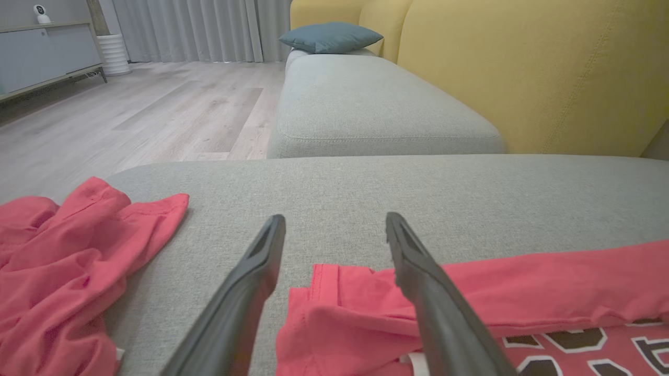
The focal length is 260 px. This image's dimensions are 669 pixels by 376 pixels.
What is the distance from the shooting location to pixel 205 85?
2.21 meters

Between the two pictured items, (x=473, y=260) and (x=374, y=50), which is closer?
(x=473, y=260)

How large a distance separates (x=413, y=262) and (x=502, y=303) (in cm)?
12.8

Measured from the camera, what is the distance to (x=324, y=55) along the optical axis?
131.9 cm

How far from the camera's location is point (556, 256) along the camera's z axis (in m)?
0.20

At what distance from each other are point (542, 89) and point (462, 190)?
446 millimetres

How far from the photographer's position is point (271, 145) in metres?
0.59

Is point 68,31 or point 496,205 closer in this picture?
point 496,205

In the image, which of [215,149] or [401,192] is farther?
[215,149]

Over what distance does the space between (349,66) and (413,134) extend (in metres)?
0.66

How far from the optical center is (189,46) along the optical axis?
121.96 inches

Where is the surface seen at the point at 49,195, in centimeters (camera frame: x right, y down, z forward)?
(-105.3, -1.6, 88.7)

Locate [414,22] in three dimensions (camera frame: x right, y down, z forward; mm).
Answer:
(381, -844, 1192)

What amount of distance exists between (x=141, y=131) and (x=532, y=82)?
170.1 centimetres

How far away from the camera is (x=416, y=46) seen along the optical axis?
45.82 inches

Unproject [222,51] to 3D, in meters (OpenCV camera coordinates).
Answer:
(-1.421, -1.877, 3.172)

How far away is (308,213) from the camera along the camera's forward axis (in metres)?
0.26

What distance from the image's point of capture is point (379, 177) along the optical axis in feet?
1.08

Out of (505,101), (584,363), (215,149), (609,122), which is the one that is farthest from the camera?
(215,149)

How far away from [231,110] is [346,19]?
1.51 metres

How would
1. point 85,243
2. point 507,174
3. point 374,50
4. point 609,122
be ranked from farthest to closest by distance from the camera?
point 374,50 → point 609,122 → point 507,174 → point 85,243

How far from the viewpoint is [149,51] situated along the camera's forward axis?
308.8cm

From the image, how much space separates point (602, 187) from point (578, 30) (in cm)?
36.0
